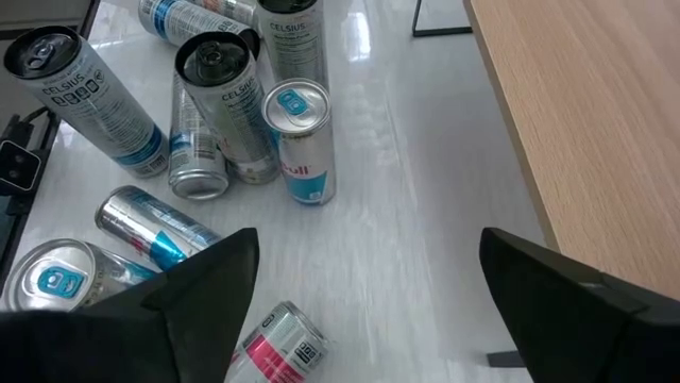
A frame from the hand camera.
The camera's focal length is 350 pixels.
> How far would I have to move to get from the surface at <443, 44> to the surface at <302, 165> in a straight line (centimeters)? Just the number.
30.7
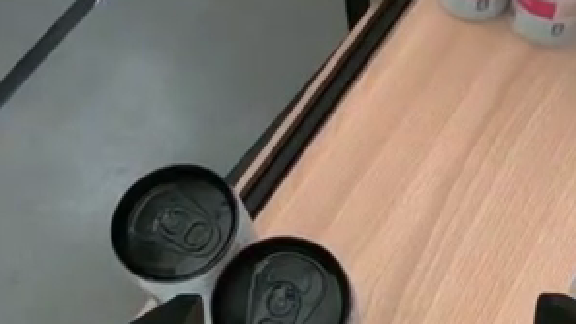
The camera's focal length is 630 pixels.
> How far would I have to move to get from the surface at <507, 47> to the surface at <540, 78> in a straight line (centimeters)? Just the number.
3.6
